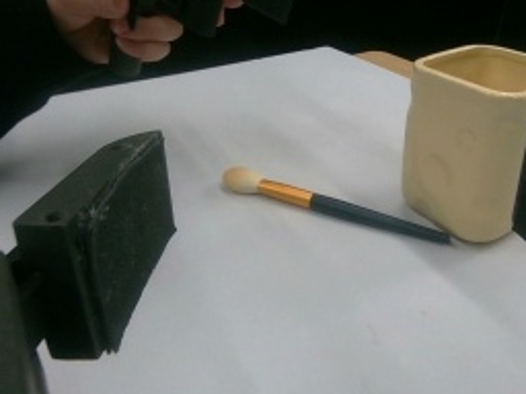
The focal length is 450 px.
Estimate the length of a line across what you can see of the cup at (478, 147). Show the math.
Actual size ~ 13.7 cm
Opposite edges: (456, 236), (503, 49)
Size in pixels = sqrt((503 - 456)**2 + (236 - 49)**2) = 193 px
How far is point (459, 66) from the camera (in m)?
0.319
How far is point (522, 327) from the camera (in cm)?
24.2
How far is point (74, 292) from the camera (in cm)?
7.1
